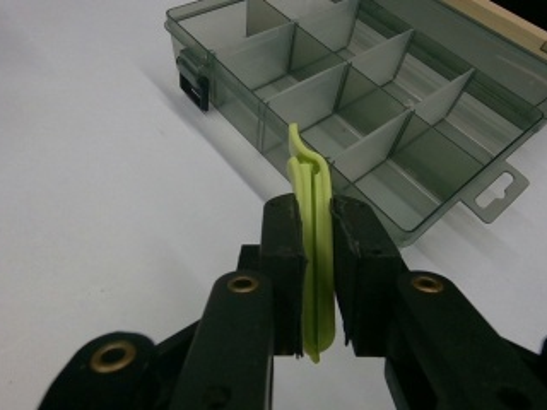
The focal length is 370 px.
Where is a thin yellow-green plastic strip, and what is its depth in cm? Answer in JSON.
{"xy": [315, 248], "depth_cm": 8.9}
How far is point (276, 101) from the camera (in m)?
0.197
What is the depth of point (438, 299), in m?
0.065
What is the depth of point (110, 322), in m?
0.164
